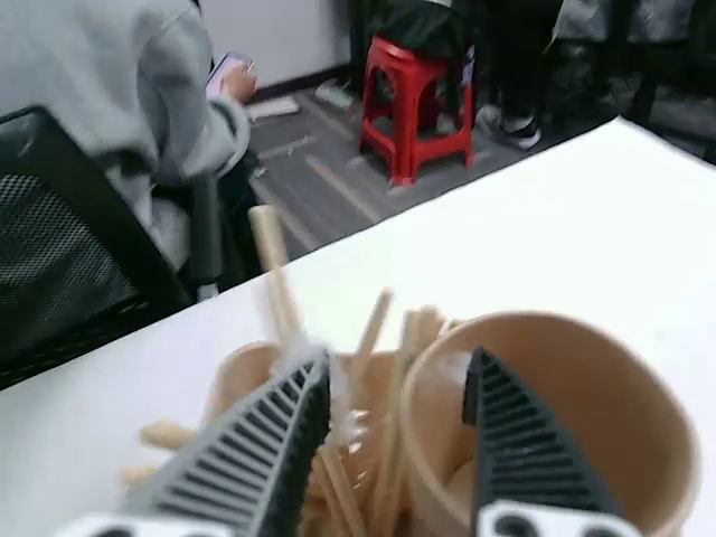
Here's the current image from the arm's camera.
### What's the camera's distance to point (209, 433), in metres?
It's 0.096 m away.

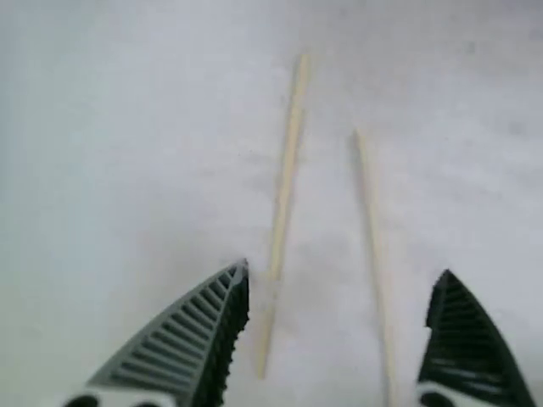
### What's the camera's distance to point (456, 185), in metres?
It's 0.179 m away.

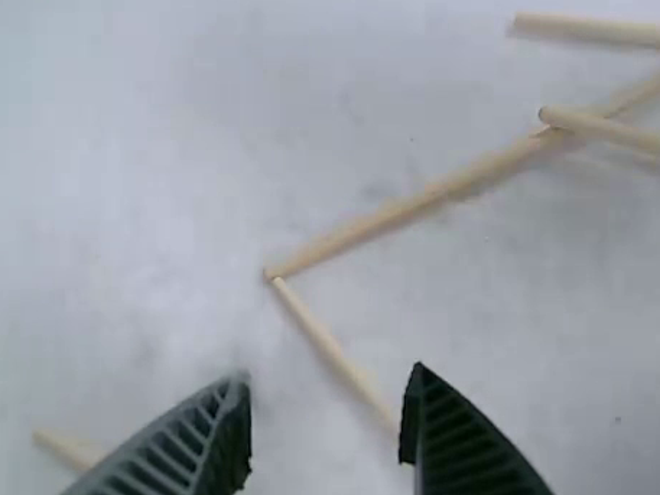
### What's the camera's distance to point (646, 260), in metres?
It's 0.180 m away.

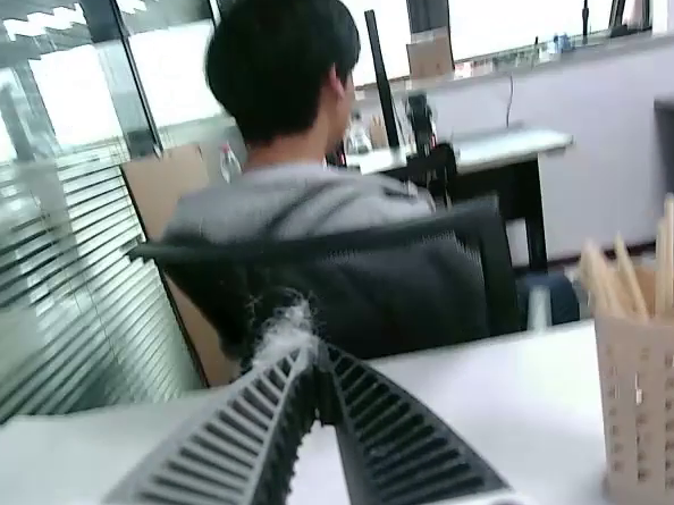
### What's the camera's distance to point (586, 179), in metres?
It's 2.202 m away.

